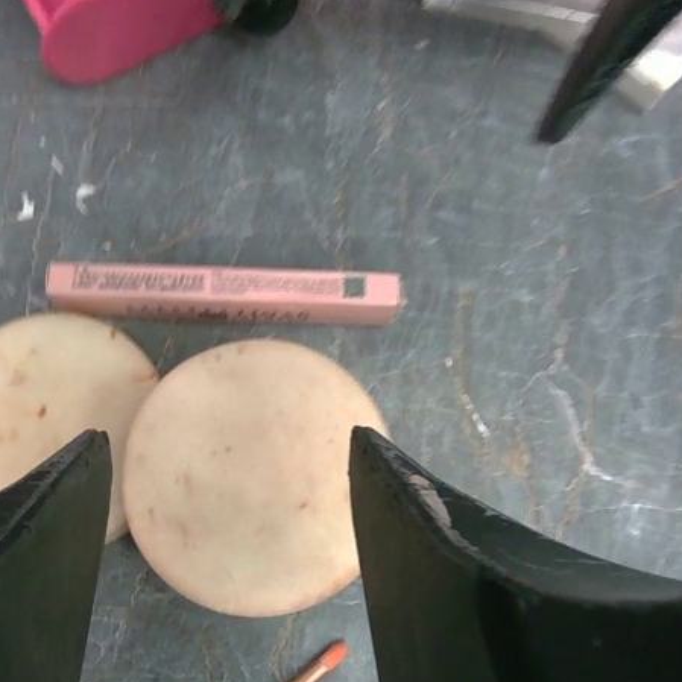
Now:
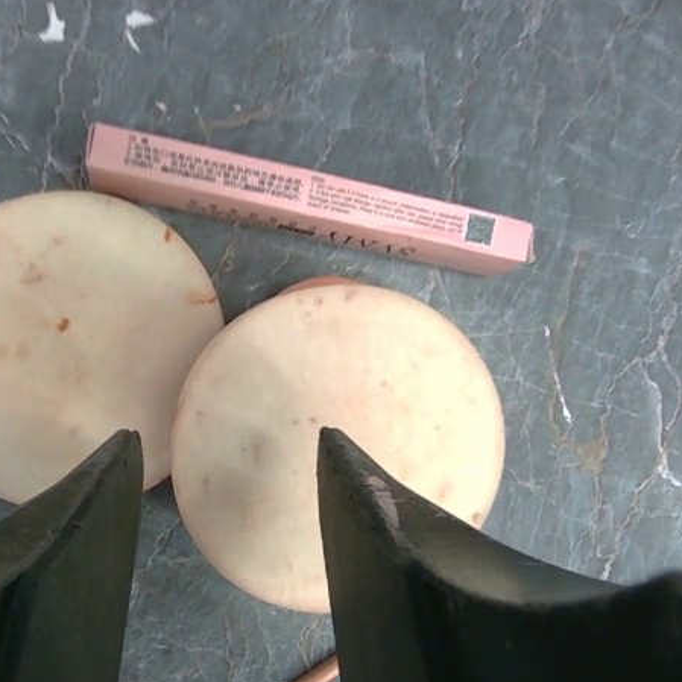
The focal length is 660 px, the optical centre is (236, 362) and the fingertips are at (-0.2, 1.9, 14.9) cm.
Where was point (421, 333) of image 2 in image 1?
[301, 369]
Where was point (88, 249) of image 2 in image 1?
[56, 353]
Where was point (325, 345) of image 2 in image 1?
[228, 390]
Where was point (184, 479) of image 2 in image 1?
[134, 511]
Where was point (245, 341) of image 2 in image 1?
[166, 396]
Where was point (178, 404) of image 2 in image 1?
[124, 454]
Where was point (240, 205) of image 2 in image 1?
[163, 302]
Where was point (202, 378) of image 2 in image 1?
[138, 430]
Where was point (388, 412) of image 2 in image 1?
[287, 435]
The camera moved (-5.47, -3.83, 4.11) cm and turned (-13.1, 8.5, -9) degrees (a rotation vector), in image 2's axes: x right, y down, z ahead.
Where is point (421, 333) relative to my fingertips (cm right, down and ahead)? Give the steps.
Match in image 1: (301, 369)
Lens distortion: small
Corrected for the turn = (301, 369) rotated by (13.1, -8.5, 9) degrees = (213, 219)
Disparity in x = 213 - 421 = -208 px
Pixels from centre = 213 - 236 = -23 px
Depth = (focal length * move right - pixels from centre * move ahead) / disparity = (660 * (-5.47) - (-23) * 4.11) / (-208) = (-3610.2 - (-94.53)) / (-208) = -3515.67 / (-208) = 16.9 cm
Right of the camera = (x - centre x) * depth / focal length = (421 - 236) * 16.9 / 660 = 4.7 cm
Down from the camera = (y - centre y) * depth / focal length = (333 - 362) * 16.9 / 660 = -0.7 cm
Offset = (right, down, depth) - fingertips = (4.7, -0.7, 16.9) - (-0.2, 1.9, 14.9) = (4.9, -2.6, 2.0) cm
Between the fingers? no
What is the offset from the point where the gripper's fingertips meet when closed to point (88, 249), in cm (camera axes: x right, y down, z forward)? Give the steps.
Match in image 1: (56, 353)
Lens distortion: small
Corrected for the turn = (56, 353) rotated by (13.1, -8.5, 9) degrees = (-47, 155)
Disparity in x = -47 - 88 = -135 px
Pixels from centre = -47 - 236 = -283 px
Depth = (focal length * move right - pixels from centre * move ahead) / disparity = (660 * (-5.47) - (-283) * 4.11) / (-135) = (-3610.2 - (-1163.13)) / (-135) = -2447.07 / (-135) = 18.1 cm
Right of the camera = (x - centre x) * depth / focal length = (88 - 236) * 18.1 / 660 = -4.1 cm
Down from the camera = (y - centre y) * depth / focal length = (249 - 362) * 18.1 / 660 = -3.1 cm
Offset = (right, down, depth) - fingertips = (-4.1, -3.1, 18.1) - (-0.2, 1.9, 14.9) = (-3.9, -5.0, 3.2) cm
Between the fingers? no
